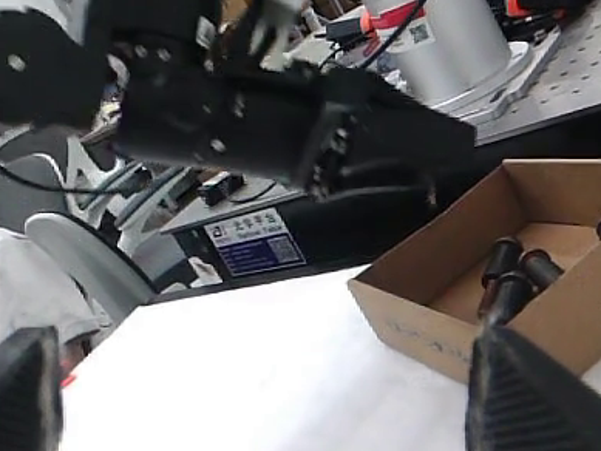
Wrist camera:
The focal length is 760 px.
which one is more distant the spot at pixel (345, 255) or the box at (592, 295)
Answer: the spot at pixel (345, 255)
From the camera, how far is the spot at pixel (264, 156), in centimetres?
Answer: 38.1 centimetres
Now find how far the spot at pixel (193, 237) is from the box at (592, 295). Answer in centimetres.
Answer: 54.0 centimetres
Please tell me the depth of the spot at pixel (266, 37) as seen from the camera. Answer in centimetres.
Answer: 37.5 centimetres
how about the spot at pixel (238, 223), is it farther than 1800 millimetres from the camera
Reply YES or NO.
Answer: NO
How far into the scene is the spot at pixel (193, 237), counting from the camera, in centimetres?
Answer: 85.2 centimetres
